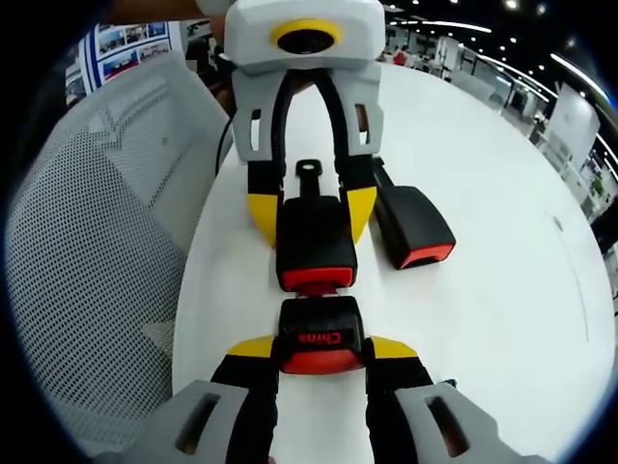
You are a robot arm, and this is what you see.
From where the picture was taken, the spot at (204, 227) is about 18.3 centimeters away.
The spot at (273, 74) has a depth from the camera of 9.5 centimeters.
The spot at (462, 257) is at a depth of 16.3 centimeters.
In the comparison between the spot at (197, 390) and the spot at (337, 91), the closer to the camera is the spot at (197, 390).
From the look of it, the spot at (190, 304) is 14.0 centimeters from the camera.
